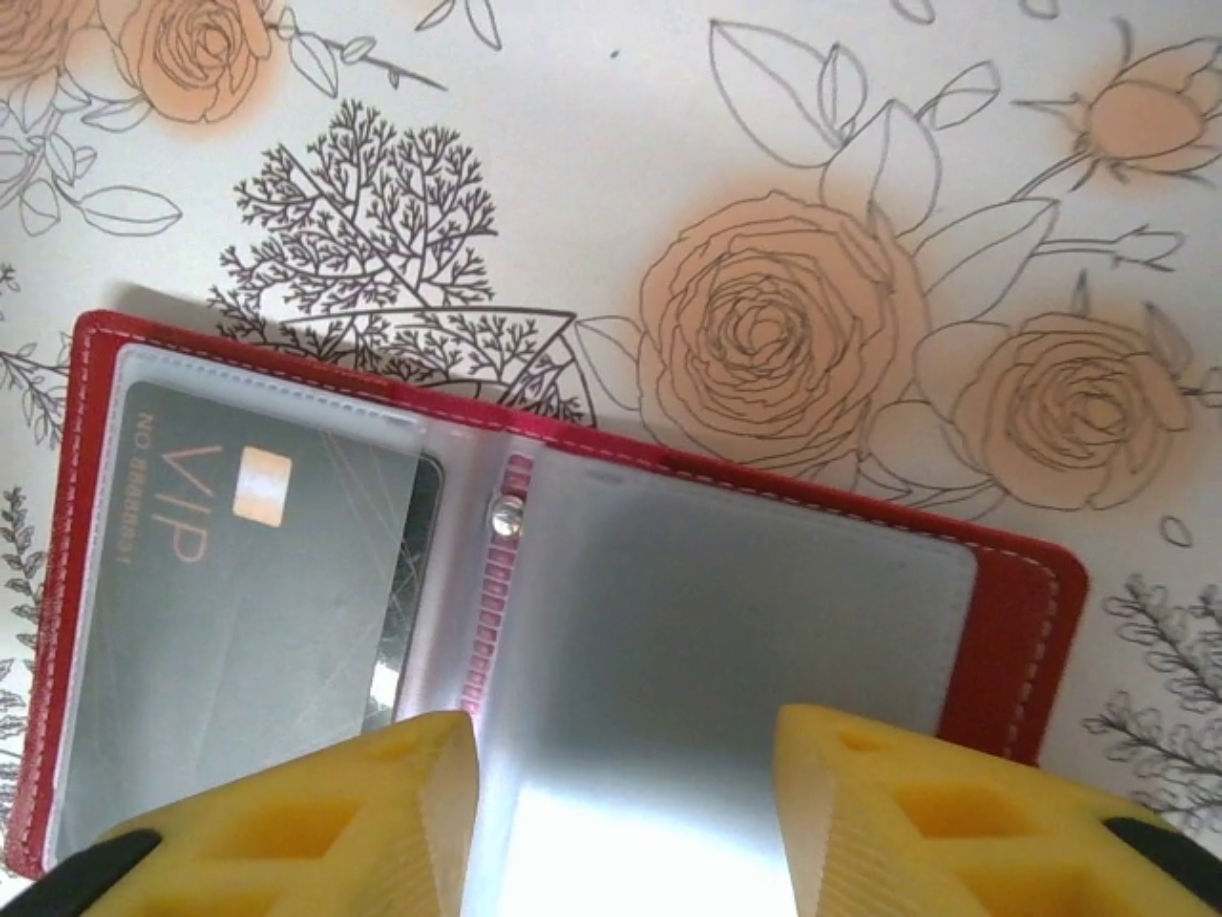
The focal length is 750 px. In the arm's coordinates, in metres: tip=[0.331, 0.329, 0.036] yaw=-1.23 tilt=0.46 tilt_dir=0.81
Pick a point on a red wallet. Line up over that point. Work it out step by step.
Red wallet: at (621, 602)
Spot straight below the gripper: (648, 699)
Offset right in the picture ≈ -0.003 m
Offset up in the picture ≈ 0.015 m
Picture right, in the arm's axes = (cos(yaw), sin(yaw)) = (cos(-1.23), sin(-1.23)) = (0.334, -0.942)
Picture up, in the arm's axes = (-sin(yaw), cos(yaw)) = (0.942, 0.334)
Move = offset right × picture right + offset up × picture up = -0.003 × (0.334, -0.942) + 0.015 × (0.942, 0.334) = (0.013, 0.008) m
Target = tip + move = (0.331, 0.329) + (0.013, 0.008) = (0.344, 0.337) m
Distance to move = √(0.013² + 0.008²) = 0.015 m
Lined up before moving (within 0.02 m)? 0.015 < 0.02, so yes
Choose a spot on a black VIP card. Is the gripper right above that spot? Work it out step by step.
Black VIP card: at (264, 554)
Spot straight below the gripper: (648, 699)
Offset right in the picture ≈ -0.058 m
Offset up in the picture ≈ 0.022 m
Picture right, in the arm's axes = (cos(yaw), sin(yaw)) = (cos(-1.23), sin(-1.23)) = (0.334, -0.942)
Picture up, in the arm's axes = (-sin(yaw), cos(yaw)) = (0.942, 0.334)
Move = offset right × picture right + offset up × picture up = -0.058 × (0.334, -0.942) + 0.022 × (0.942, 0.334) = (0.001, 0.062) m
Target = tip + move = (0.331, 0.329) + (0.001, 0.062) = (0.332, 0.391) m
Distance to move = √(0.001² + 0.062²) = 0.062 m
Lined up (within 0.02 m)? 0.062 ≥ 0.02, so no
